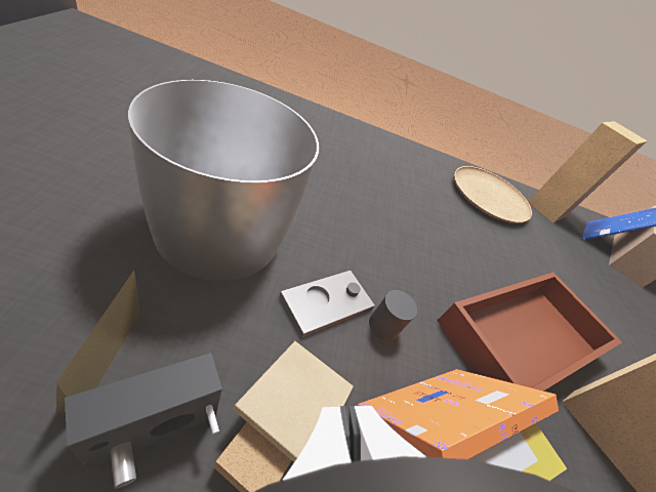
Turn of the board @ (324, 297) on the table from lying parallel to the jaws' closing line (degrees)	29
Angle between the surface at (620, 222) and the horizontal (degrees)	57
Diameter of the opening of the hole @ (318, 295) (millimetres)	25
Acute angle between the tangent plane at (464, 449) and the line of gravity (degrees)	56
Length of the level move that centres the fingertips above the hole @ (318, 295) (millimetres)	183
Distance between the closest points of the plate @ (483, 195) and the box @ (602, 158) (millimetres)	24
